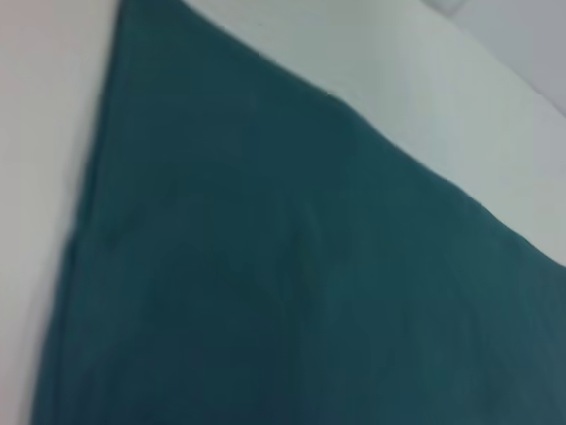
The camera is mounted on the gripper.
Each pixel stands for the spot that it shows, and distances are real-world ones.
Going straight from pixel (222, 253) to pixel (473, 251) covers 27.6 centimetres.
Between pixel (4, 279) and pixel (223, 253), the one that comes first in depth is pixel (4, 279).
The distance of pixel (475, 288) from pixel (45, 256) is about 34.3 centimetres.
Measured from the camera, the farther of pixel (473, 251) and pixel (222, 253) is pixel (473, 251).
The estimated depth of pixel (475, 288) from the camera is 50.2 centimetres.
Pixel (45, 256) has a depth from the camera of 26.1 centimetres.
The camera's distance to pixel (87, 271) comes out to 26.7 centimetres.
